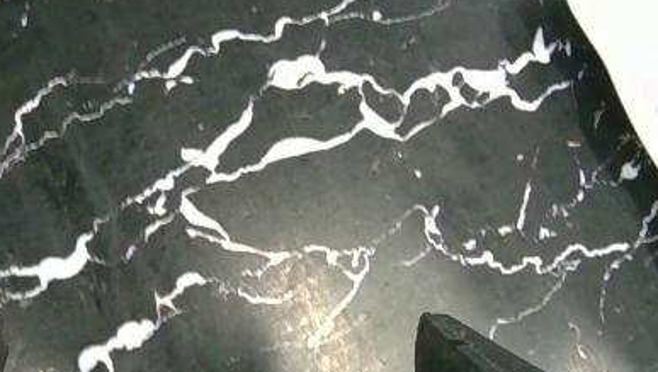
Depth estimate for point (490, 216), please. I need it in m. 0.279 m.
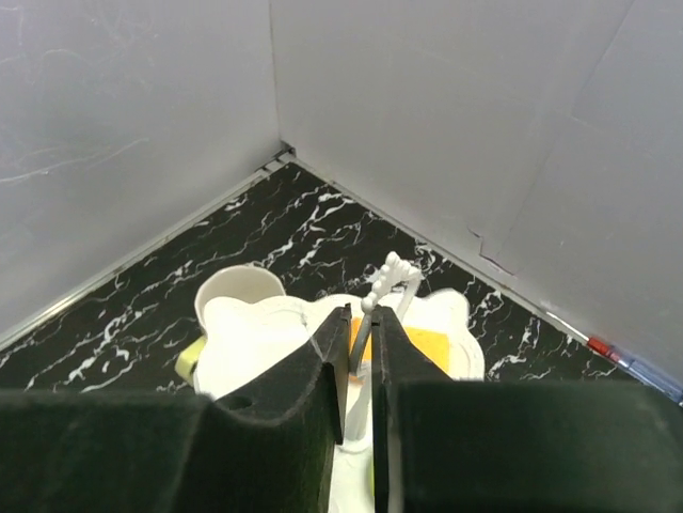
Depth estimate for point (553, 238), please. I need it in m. 0.541 m.
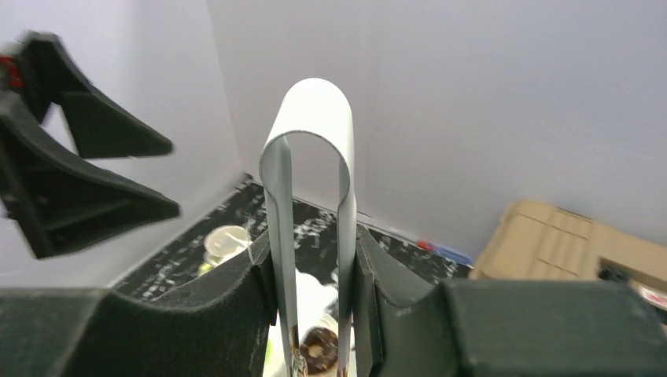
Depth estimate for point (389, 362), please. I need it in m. 0.067 m.
